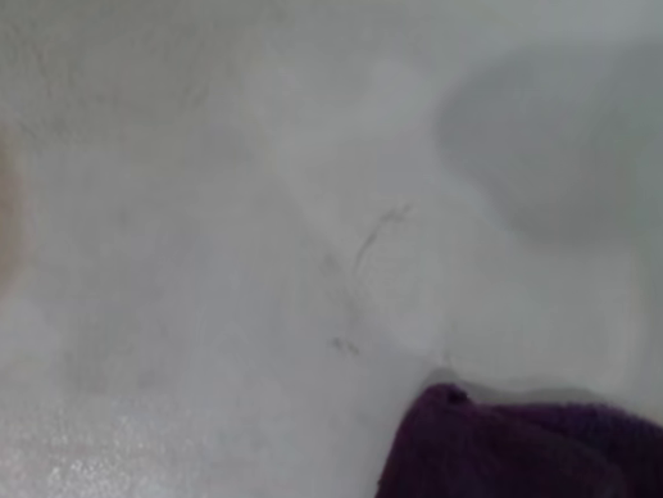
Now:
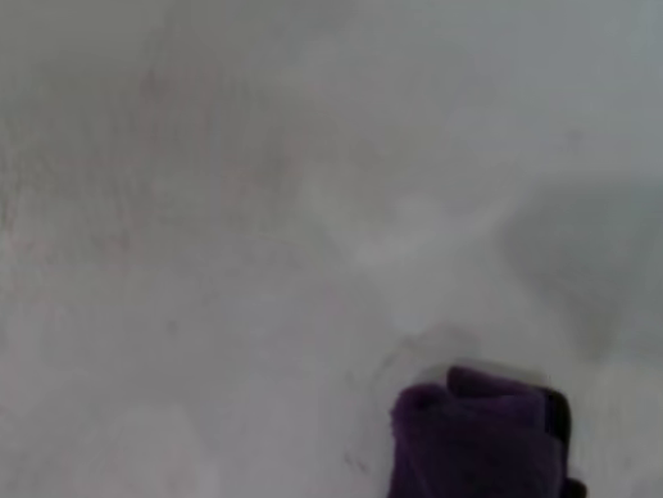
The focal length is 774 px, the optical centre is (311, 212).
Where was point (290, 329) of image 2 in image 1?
[261, 211]
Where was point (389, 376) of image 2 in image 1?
[374, 252]
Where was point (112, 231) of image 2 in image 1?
[47, 118]
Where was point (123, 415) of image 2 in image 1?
[85, 319]
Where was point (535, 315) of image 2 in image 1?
[526, 173]
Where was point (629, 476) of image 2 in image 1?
[633, 332]
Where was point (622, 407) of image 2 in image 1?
[622, 262]
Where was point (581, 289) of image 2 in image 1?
[573, 141]
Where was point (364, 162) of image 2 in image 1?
[328, 19]
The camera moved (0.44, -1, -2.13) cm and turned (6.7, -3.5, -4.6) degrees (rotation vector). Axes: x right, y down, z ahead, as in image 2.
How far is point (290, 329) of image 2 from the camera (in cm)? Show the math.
Match in image 1: (261, 211)
Lens distortion: small
Corrected for the turn = (261, 211) rotated by (-6.7, 3.5, 4.6) degrees = (305, 300)
Shift in y = 300 - 329 = -29 px
Pixels from centre = 300 - 212 = 88 px
Depth = (focal length × move down - pixels from centre × move ahead) / shift = (774 × (-1) - 88 × (-2.13)) / (-29) = (-774 - (-187.44)) / (-29) = -586.56 / (-29) = 20.2 cm
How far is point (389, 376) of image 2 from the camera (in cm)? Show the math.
Match in image 1: (374, 252)
Lens distortion: small
Corrected for the turn = (374, 252) rotated by (-6.7, 3.5, 4.6) degrees = (416, 351)
Shift in x = 416 - 389 = 27 px
Pixels from centre = 416 - 311 = 105 px
Depth = (focal length × move right - pixels from centre × move ahead) / shift = (774 × 0.44 - 105 × (-2.13)) / 27 = (340.56 - (-223.65)) / 27 = 564.21 / 27 = 20.9 cm
